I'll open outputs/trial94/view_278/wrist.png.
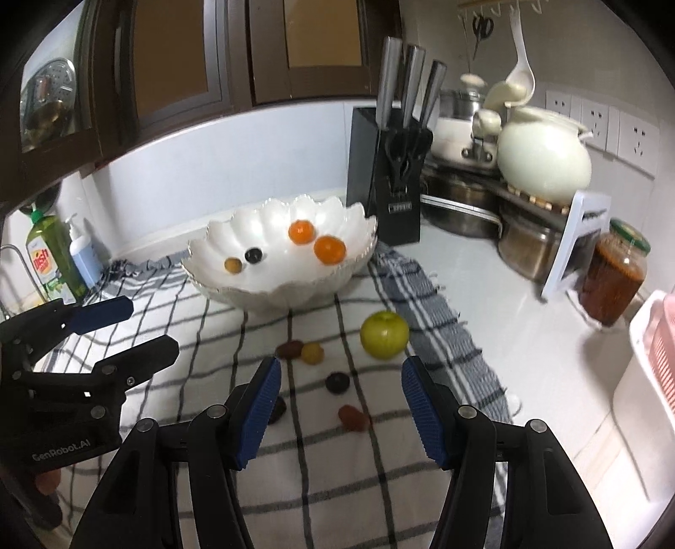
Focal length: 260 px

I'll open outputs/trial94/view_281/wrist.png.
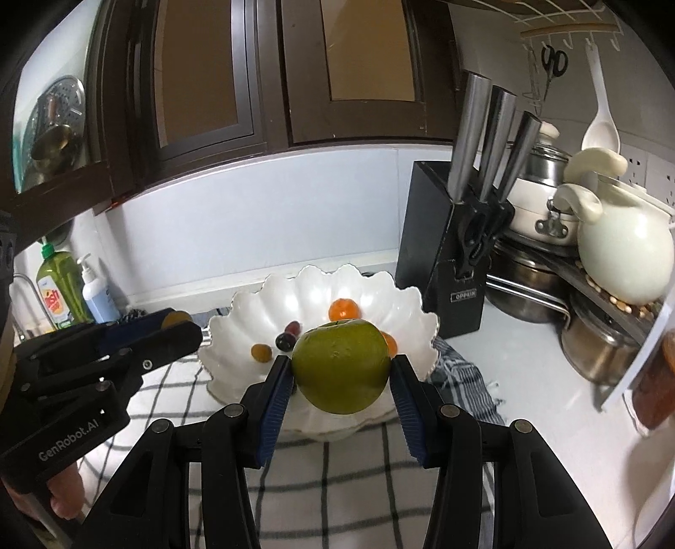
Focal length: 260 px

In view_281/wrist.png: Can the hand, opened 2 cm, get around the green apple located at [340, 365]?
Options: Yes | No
No
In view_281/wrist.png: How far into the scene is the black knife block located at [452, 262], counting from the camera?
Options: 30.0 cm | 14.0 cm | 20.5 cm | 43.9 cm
30.0 cm
